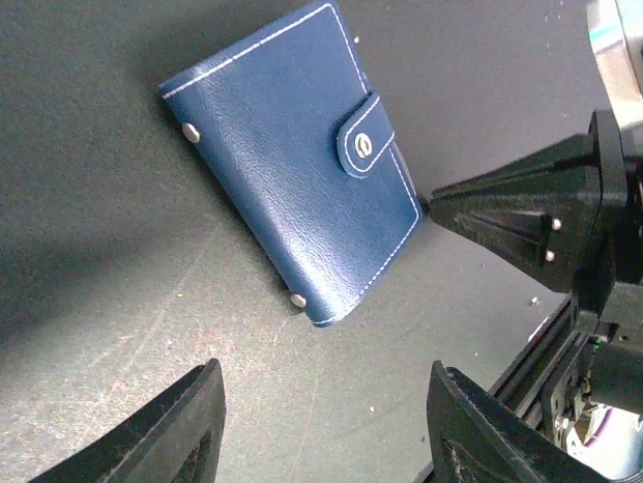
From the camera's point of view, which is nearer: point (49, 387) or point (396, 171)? Point (49, 387).
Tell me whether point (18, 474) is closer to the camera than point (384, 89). Yes.
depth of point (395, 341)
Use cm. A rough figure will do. 22 centimeters.
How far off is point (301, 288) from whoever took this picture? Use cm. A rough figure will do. 15 centimeters.
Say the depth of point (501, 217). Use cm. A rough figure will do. 21 centimeters.
